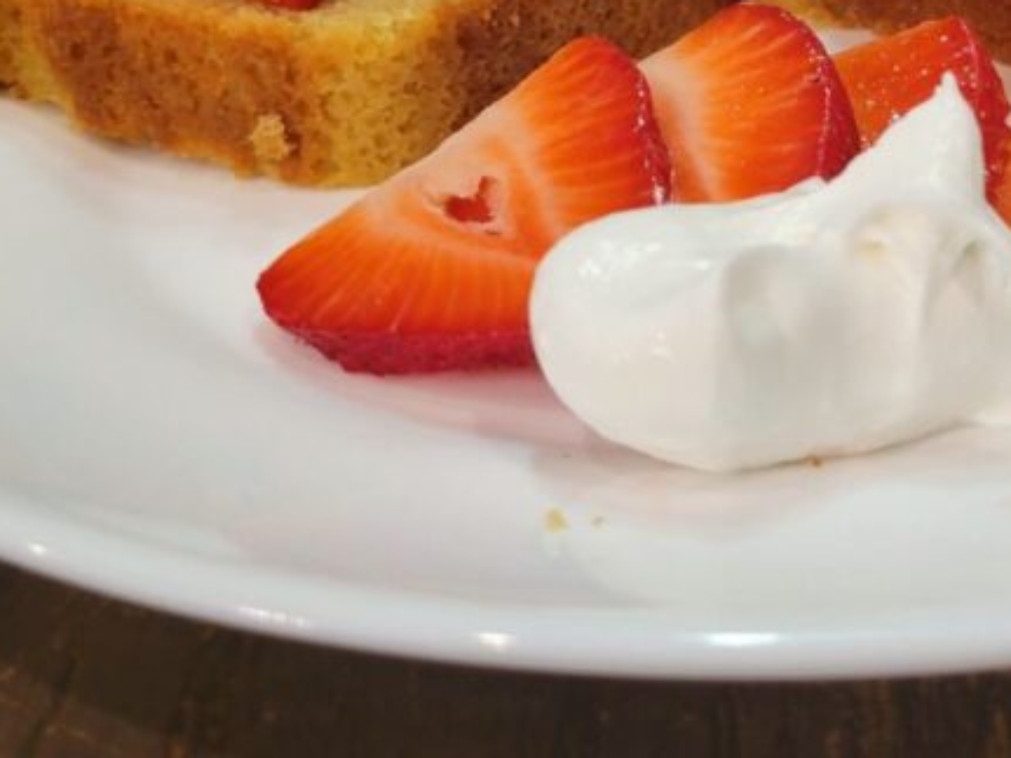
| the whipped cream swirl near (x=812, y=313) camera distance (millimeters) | 292 |
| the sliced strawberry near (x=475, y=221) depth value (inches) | 12.8 |
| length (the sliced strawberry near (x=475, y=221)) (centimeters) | 4.6 |
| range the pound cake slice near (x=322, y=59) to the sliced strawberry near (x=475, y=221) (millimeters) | 48 |
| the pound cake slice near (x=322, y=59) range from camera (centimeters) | 36.3 |
